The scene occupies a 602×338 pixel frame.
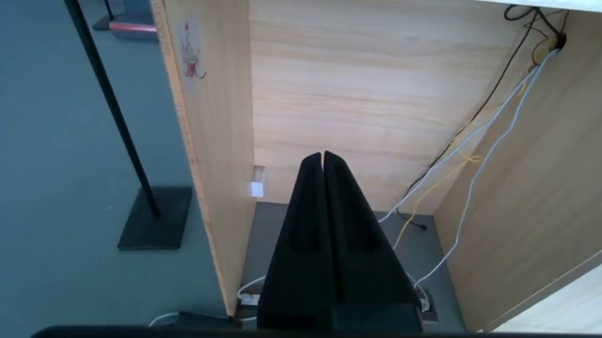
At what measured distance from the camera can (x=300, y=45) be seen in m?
0.81

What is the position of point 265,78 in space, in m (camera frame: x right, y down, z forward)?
(-0.098, -0.276, 0.880)

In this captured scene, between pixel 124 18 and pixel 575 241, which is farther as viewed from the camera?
pixel 124 18

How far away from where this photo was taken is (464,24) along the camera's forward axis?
0.77 metres

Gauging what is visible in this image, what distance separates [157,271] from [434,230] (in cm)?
102.2

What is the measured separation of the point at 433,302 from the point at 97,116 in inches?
62.99

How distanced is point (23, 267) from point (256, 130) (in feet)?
2.83

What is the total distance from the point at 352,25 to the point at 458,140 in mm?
513

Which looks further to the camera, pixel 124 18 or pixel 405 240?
pixel 124 18

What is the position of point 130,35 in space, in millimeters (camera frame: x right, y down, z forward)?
(-1019, -851, 1876)

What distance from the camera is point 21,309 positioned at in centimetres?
94.1

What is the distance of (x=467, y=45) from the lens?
0.80 metres

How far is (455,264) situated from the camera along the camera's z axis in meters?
1.09

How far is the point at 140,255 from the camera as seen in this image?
3.487 feet

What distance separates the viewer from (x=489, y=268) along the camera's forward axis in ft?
3.06

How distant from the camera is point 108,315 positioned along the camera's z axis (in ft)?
3.11

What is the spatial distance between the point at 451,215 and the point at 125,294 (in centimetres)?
112.8

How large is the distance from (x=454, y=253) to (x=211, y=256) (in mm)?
849

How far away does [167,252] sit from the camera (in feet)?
3.54

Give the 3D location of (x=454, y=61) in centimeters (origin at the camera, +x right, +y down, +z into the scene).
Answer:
(41.1, -30.8, 83.4)

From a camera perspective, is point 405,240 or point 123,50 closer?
point 405,240

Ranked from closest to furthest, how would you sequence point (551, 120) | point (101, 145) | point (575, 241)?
1. point (575, 241)
2. point (551, 120)
3. point (101, 145)

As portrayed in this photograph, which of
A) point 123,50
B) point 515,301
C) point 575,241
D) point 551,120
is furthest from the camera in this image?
point 123,50
